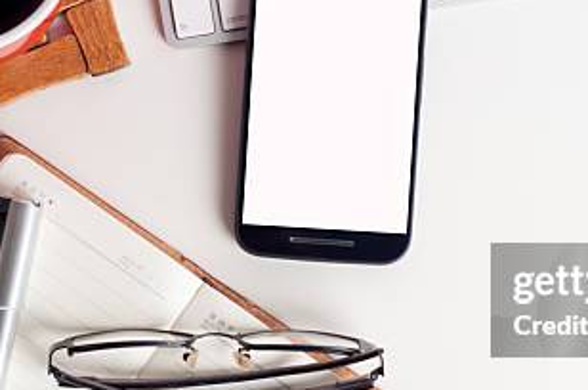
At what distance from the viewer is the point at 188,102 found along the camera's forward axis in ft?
2.43

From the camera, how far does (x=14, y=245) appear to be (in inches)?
28.1

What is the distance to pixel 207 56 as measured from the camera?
740 mm

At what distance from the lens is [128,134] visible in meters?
0.74

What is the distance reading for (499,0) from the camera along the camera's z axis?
0.74 m

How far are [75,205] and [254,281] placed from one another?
111mm

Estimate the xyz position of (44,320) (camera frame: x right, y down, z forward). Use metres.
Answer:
(-0.14, 0.07, 0.73)

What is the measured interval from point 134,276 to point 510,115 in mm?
236

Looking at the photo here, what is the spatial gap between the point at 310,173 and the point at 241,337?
0.33ft

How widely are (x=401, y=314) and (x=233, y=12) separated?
0.20 meters

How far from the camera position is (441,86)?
29.4 inches

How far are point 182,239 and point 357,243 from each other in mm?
101

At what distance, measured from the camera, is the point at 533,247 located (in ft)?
2.45

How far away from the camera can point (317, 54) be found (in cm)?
73

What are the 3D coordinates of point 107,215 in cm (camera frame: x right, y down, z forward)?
(-10, 1, 73)

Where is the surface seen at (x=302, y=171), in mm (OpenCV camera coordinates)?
(5, -14, 729)

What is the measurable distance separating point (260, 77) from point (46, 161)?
0.13 meters

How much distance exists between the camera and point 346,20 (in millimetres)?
730
